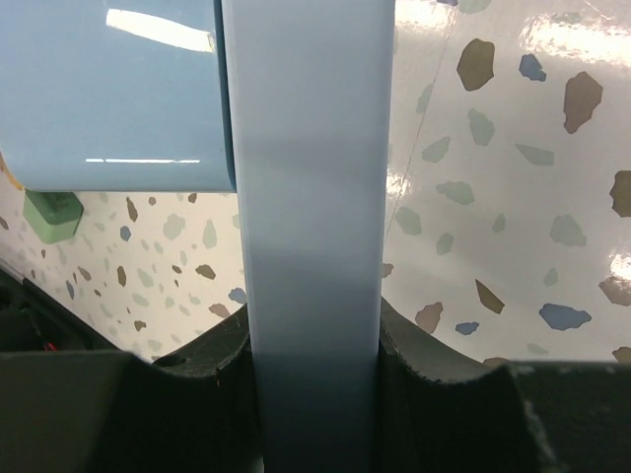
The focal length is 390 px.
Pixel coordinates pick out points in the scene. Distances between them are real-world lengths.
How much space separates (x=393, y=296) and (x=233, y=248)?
112mm

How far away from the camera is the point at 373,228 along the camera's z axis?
0.235 feet

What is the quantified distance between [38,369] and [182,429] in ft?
0.08

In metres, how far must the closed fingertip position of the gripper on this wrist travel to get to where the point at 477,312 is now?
0.09

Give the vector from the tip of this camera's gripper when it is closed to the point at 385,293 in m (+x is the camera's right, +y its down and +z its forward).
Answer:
(0.035, 0.009, 0.059)

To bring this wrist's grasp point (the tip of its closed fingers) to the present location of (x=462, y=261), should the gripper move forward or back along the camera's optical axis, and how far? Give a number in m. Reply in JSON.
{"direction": "forward", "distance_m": 0.033}

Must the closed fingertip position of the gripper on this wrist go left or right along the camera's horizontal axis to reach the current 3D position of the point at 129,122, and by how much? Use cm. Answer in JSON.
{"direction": "left", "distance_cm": 3.2}

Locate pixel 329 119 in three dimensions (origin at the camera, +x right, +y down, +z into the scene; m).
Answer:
(0.001, -0.020, 0.064)

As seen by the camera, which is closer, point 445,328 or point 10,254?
point 445,328

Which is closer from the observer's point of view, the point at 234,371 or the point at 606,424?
the point at 606,424

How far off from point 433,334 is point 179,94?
0.574 feet

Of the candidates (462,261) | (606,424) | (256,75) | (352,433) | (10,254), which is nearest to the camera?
(606,424)

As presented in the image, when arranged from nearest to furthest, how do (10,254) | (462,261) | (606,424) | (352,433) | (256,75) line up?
(606,424) < (256,75) < (352,433) < (462,261) < (10,254)

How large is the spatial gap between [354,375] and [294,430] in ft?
0.06

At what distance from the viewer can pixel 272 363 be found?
0.263ft

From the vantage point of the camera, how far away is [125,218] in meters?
0.31

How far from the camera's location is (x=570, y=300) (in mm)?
164

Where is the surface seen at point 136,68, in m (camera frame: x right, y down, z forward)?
(-0.031, -0.029, 0.063)

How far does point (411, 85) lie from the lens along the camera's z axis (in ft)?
0.56

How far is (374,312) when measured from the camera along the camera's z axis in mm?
78

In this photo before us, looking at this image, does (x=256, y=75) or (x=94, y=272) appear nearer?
(x=256, y=75)

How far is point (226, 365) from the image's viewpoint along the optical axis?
0.07m

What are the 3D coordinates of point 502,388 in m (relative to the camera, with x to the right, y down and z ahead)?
(0.019, 0.015, 0.041)

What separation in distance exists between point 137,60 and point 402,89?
0.435 feet

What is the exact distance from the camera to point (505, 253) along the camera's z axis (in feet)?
0.56

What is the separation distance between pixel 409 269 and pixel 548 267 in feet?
0.20

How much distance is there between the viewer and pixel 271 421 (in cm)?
8.5
